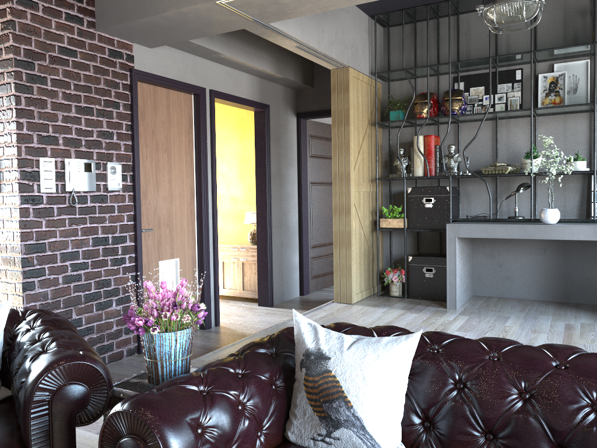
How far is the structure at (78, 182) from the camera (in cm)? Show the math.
Edges: (72, 158), (74, 205)
Actual size: about 37.5 cm
Size in pixels = sqrt((74 - 72)^2 + (205 - 158)^2) = 47 px
Focal length: about 520 px
Depth = focal length * actual size / size in pixels = 520 * 37.5 / 47 = 414.9 cm
